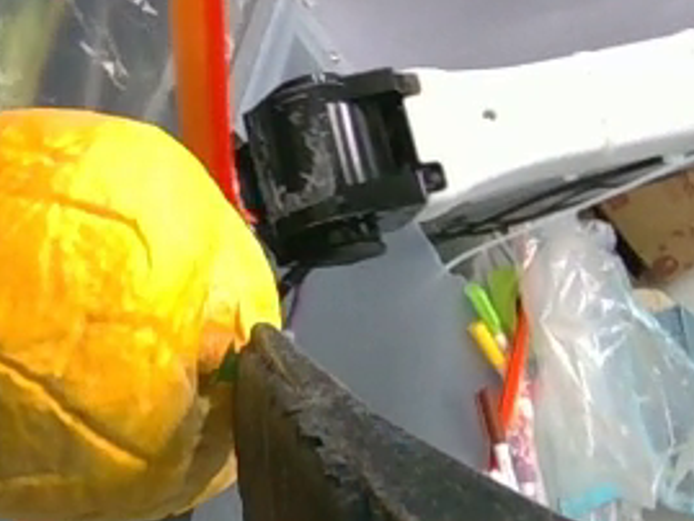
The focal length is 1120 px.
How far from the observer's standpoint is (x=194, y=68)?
10.14 inches

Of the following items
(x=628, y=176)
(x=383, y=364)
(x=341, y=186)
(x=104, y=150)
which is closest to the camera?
(x=104, y=150)

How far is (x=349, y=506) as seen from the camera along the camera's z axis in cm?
8.5

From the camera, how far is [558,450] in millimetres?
935

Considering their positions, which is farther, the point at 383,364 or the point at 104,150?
the point at 383,364

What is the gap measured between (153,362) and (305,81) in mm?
416

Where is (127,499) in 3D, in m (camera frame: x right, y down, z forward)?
(-0.027, 0.029, 0.135)

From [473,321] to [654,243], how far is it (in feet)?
7.831

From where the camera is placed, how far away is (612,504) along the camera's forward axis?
94.8 cm

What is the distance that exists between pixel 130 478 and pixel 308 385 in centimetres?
2.9

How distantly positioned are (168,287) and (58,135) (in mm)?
24

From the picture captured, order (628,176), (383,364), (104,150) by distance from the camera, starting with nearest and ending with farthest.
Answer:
(104,150) < (628,176) < (383,364)

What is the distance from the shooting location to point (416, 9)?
84.2cm

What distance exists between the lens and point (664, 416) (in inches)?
40.02

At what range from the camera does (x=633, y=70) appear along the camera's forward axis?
55.6cm

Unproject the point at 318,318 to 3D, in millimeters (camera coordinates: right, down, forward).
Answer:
(-21, 36, 721)

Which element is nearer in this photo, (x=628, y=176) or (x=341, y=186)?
(x=341, y=186)

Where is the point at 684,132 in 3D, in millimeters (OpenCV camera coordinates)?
(148, -59, 558)

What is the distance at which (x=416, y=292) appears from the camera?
856 mm

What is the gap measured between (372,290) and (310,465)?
0.703m

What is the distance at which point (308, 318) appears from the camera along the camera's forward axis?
2.336 feet

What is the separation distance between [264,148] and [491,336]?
0.430 meters
